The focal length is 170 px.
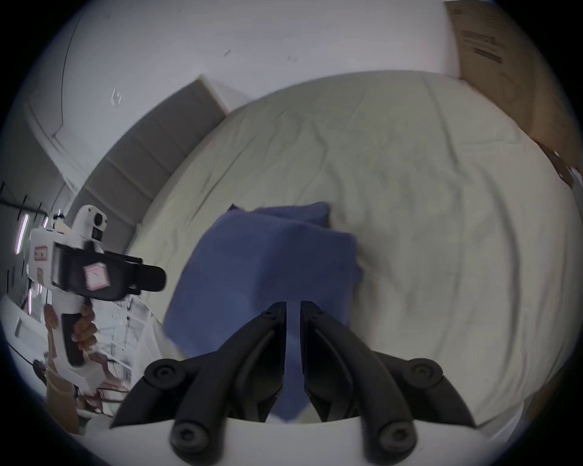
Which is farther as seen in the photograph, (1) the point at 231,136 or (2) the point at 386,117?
(1) the point at 231,136

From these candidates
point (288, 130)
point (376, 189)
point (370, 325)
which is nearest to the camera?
point (370, 325)

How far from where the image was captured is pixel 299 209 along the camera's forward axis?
0.761 ft

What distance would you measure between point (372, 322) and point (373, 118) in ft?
1.255

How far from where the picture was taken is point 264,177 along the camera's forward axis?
0.315m

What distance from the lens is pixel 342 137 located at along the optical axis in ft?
0.963

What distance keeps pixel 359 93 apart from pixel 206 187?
54.1 cm

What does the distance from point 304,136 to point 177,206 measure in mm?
403

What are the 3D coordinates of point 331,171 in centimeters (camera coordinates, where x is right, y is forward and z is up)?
(6.3, 25.4, 9.7)

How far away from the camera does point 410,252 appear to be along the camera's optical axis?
0.153m

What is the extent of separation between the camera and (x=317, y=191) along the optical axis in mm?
244

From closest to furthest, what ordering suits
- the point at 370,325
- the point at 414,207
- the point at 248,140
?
the point at 370,325 → the point at 414,207 → the point at 248,140

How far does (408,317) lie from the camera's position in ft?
0.409

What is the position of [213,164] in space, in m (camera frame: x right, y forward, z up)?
(-0.244, 0.475, 0.213)

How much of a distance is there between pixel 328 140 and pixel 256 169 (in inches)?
6.27

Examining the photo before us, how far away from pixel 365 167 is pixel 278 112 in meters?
0.464

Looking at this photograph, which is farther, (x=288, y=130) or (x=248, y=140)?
(x=248, y=140)

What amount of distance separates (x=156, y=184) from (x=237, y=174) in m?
0.605

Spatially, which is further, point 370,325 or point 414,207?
point 414,207

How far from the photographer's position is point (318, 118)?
372 mm

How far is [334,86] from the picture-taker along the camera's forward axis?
19.94 inches

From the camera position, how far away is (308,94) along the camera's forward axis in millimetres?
533

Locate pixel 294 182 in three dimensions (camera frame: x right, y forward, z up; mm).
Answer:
(6, 274, 83)
